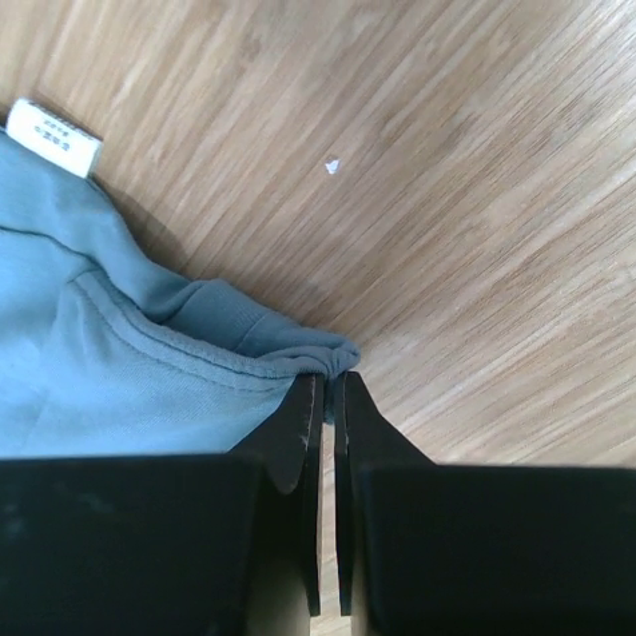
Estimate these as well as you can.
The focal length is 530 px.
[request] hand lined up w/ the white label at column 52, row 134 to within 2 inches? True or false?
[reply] False.
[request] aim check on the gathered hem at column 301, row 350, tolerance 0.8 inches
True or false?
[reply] True.
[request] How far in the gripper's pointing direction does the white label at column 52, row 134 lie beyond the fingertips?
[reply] ~2.3 inches.
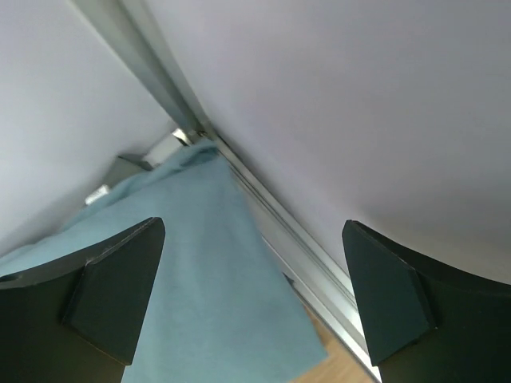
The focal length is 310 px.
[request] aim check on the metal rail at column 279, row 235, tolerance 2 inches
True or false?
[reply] False.
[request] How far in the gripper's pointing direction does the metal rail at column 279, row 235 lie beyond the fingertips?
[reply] ~3.1 inches.
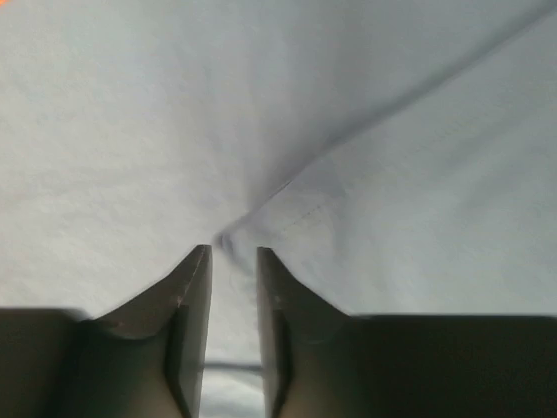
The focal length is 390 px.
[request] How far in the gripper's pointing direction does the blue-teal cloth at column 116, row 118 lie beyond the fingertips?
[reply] ~4.3 inches.
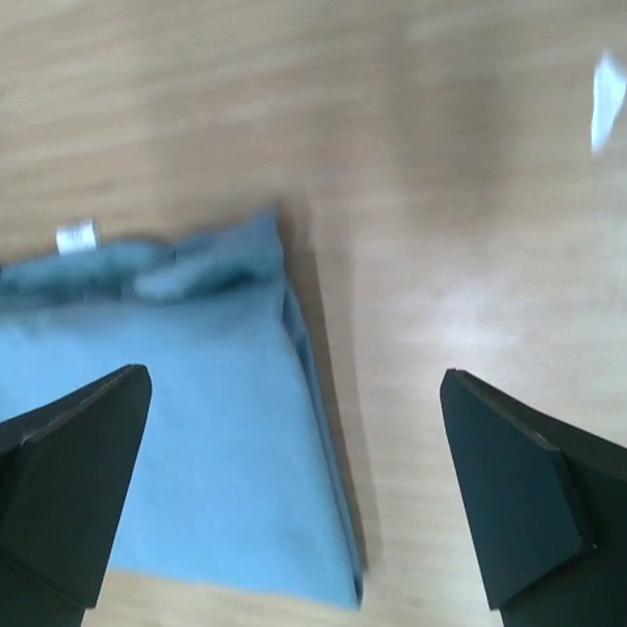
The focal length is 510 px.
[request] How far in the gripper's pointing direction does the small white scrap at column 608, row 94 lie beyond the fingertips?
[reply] ~3.4 inches.
